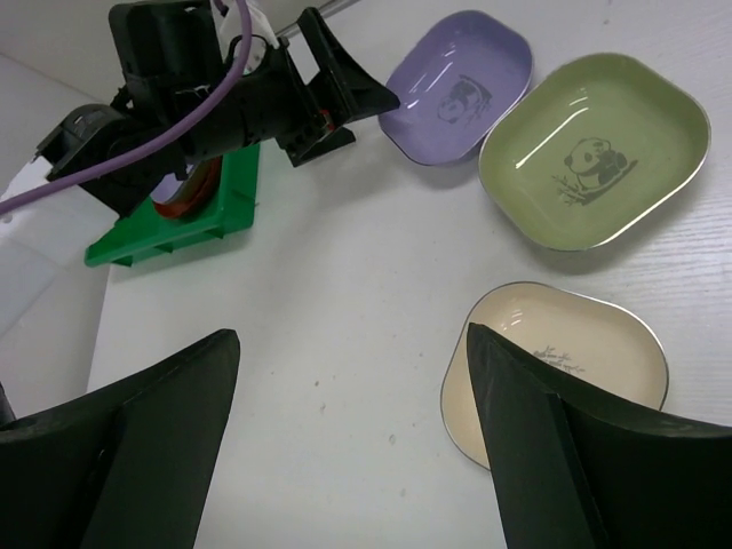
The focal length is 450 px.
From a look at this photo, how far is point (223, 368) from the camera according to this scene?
13.2 centimetres

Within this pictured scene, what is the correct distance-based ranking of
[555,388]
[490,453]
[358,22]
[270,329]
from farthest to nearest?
[358,22] → [270,329] → [490,453] → [555,388]

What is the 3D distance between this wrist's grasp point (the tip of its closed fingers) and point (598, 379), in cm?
25.4

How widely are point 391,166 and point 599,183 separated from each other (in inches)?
8.31

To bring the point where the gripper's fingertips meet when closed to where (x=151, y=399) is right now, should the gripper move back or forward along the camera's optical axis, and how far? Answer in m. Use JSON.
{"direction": "back", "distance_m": 0.059}

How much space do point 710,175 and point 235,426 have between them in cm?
52.4

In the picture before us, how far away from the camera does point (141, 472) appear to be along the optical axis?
0.086 metres

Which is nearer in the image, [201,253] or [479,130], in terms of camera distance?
[479,130]

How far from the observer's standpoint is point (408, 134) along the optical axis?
469 mm

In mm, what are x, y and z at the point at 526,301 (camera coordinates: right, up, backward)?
(124, -18, -353)

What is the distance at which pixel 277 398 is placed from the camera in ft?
1.674

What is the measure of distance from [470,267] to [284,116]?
0.702ft

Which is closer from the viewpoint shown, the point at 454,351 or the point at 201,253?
the point at 454,351

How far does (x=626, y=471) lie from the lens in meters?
0.057

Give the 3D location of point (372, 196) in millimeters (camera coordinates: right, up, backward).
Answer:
(4, 89, -495)

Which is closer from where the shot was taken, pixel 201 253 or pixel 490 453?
pixel 490 453

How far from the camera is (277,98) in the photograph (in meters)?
0.390

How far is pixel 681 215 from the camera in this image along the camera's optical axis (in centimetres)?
32.2

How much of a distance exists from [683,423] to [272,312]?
1.654 feet

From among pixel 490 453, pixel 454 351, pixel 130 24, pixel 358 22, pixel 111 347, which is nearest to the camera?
pixel 490 453

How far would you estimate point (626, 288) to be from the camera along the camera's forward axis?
1.089 ft

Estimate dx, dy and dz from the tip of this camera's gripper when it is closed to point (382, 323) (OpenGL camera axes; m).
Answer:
(0.019, -0.026, -0.301)

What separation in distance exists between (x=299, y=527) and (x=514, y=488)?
0.419 m

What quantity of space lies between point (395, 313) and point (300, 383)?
13.9 cm

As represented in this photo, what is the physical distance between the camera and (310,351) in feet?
1.630

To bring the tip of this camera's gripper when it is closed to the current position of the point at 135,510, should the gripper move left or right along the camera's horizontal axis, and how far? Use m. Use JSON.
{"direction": "left", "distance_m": 0.038}

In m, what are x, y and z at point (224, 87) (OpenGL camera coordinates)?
(-0.108, 0.143, -0.337)
